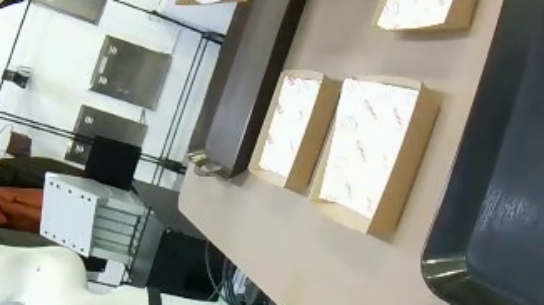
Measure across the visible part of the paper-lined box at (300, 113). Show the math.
Real size ≈ 14.6 cm
Endpoints: (276, 184), (314, 74)
Apparent size = √((314 − 276)² + (184 − 74)²) = 116 px
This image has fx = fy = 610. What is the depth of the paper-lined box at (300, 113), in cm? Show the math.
Depth = focal length × real size / apparent size = 610 × 14.6 / 116 = 76.8 cm
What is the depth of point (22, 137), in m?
3.895
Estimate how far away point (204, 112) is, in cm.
117.7
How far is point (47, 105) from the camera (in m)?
3.971
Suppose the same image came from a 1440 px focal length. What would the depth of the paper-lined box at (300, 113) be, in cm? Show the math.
Depth = focal length × real size / apparent size = 1440 × 14.6 / 116 = 181.2 cm
